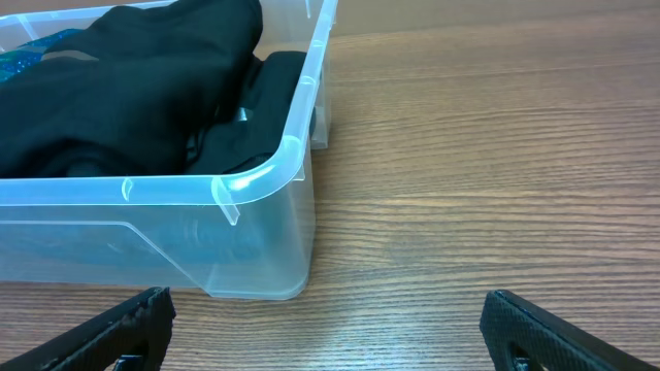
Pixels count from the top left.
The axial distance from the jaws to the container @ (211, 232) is 77 millimeters.
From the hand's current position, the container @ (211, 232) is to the left.
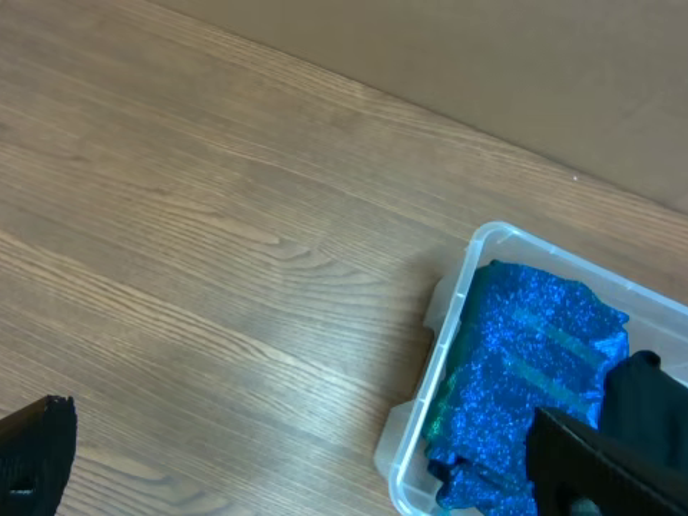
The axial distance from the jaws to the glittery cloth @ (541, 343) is 275 millimeters.
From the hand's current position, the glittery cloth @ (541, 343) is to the right.
